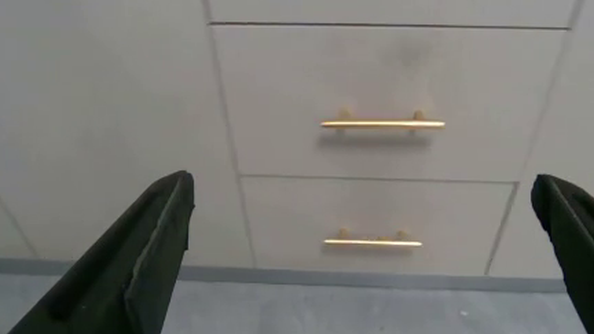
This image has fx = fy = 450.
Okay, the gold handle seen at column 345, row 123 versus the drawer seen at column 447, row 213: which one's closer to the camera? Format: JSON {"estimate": "gold handle"}
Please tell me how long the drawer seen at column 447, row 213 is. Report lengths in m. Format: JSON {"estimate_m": 0.384}
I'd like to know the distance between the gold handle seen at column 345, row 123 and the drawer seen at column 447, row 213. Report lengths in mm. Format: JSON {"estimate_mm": 224}
